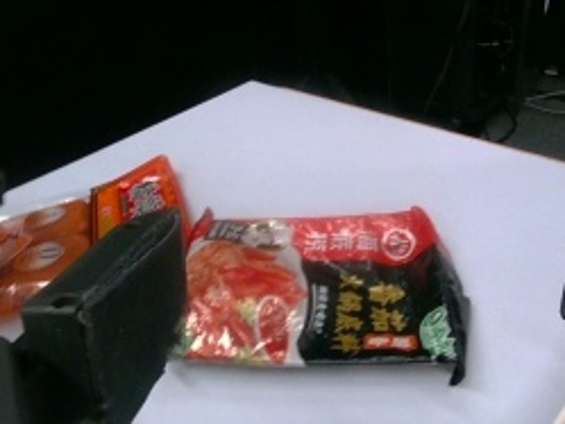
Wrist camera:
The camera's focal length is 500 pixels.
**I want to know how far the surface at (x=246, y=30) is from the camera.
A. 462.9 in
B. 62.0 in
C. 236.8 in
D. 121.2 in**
B

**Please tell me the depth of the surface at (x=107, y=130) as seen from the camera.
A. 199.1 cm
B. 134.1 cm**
B

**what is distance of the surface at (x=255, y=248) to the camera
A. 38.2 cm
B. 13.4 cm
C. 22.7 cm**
A

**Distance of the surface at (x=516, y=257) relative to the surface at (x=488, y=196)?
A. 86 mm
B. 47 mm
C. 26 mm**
A

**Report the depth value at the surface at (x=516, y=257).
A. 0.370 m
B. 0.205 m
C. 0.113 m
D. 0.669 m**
A

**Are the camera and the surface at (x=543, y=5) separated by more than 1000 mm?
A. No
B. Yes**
B

